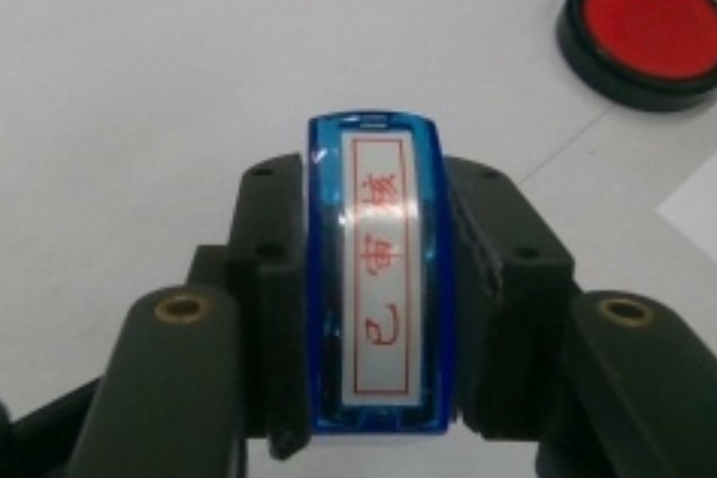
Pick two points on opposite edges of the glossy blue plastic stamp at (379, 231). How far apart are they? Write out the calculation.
Actual span ≈ 4.8 cm
Opposite edges: (379, 113), (379, 431)
Apparent span = 431 - 113 = 318 px
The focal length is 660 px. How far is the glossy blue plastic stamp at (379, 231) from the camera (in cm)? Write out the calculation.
Depth = focal length · actual span / apparent span = 660 · 4.8 / 318 = 10.0 cm
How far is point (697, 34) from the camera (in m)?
0.252
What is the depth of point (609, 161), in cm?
23.8
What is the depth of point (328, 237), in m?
0.094
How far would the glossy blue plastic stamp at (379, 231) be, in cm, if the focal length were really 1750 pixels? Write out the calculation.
Depth = focal length · actual span / apparent span = 1750 · 4.8 / 318 = 26.4 cm
